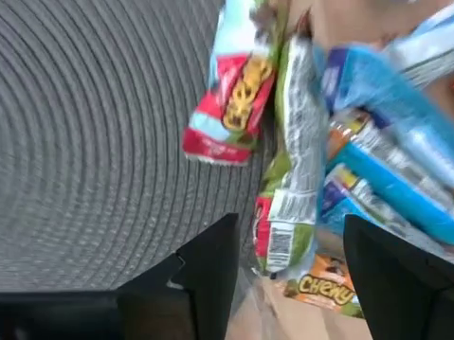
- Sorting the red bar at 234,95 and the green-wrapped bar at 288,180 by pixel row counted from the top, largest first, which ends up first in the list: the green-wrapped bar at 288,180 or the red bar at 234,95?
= the green-wrapped bar
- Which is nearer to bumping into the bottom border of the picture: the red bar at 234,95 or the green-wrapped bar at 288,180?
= the green-wrapped bar
